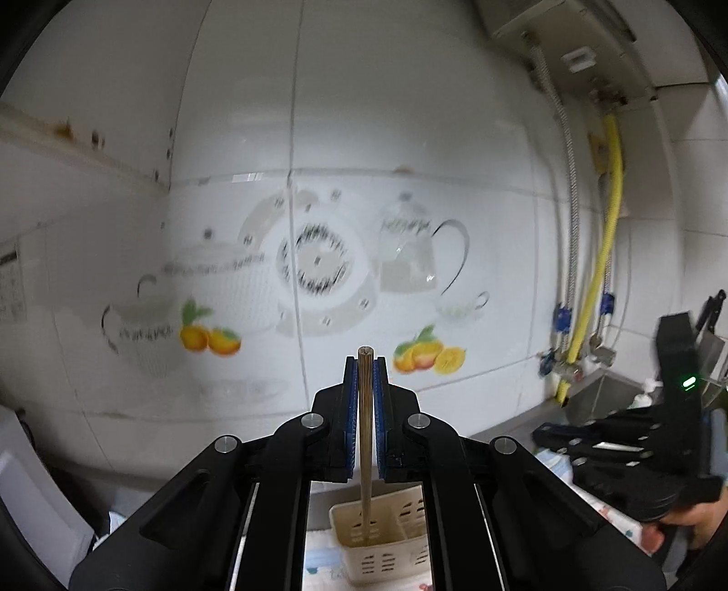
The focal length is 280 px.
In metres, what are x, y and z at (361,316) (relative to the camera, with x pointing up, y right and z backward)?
(-0.022, -0.006, -0.290)

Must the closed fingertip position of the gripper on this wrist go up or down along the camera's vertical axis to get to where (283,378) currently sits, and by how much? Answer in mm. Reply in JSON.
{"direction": "down", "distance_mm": 53}

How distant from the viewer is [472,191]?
1.000ft

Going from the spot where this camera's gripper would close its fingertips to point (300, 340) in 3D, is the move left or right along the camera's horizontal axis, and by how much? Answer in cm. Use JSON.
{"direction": "left", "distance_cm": 6.6}

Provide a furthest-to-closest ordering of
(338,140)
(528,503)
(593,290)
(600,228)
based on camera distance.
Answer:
(600,228), (593,290), (338,140), (528,503)

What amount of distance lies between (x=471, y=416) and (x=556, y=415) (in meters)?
0.23

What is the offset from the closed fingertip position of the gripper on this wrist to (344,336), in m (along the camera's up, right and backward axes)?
(-0.009, -0.023, -0.158)

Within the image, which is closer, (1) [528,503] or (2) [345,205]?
(1) [528,503]

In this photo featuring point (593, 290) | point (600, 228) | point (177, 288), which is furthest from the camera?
point (600, 228)

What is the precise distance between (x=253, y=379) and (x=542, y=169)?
1.585 ft

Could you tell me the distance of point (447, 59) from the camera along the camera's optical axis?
0.27 m

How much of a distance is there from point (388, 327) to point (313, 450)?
237 mm

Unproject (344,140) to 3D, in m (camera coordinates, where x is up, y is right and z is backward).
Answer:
(0.156, -0.022, -0.253)

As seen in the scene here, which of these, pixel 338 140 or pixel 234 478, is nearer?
pixel 234 478

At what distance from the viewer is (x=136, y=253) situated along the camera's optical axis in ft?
0.68

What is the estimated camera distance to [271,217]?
0.25 m

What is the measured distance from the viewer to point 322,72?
23.1 cm

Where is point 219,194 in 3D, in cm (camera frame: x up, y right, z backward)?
(9.5, -14.0, -22.7)

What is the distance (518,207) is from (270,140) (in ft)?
1.04

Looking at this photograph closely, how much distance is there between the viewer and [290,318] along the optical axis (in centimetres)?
26.9

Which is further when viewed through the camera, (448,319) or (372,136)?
(448,319)

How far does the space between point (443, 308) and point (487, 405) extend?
0.19 m

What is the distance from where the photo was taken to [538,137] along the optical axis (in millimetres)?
327

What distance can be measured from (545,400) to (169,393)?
59.8 centimetres

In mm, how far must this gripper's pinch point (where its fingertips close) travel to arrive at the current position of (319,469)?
71

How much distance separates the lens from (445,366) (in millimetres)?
334

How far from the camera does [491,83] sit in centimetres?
29.0
